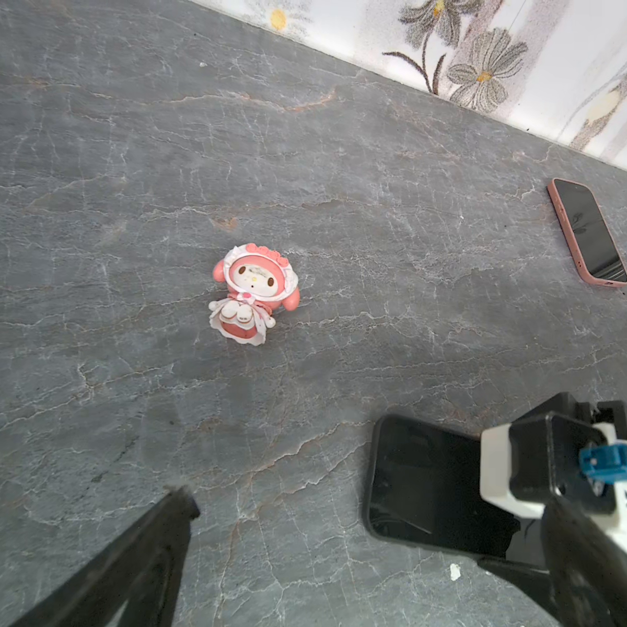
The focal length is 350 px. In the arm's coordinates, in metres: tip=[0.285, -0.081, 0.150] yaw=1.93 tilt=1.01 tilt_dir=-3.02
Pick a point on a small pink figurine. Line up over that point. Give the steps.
Small pink figurine: at (258, 277)
Spot straight below the gripper: (280, 514)
Gap right in the picture ~ -0.033 m
Gap up in the picture ~ 0.128 m
Picture right, in the arm's axes = (cos(yaw), sin(yaw)) = (cos(1.93), sin(1.93)) = (-0.352, 0.936)
Picture up, in the arm's axes = (-sin(yaw), cos(yaw)) = (-0.936, -0.352)
Move = gap right * picture right + gap up * picture up = -0.033 * (-0.352, 0.936) + 0.128 * (-0.936, -0.352) = (-0.108, -0.076) m
Target = tip + move = (0.285, -0.081) + (-0.108, -0.076) = (0.177, -0.157) m
Length of the move = sqrt((-0.108)**2 + (-0.076)**2) = 0.132 m
Already lined up (within 0.02 m)? 0.132 >= 0.02, so no
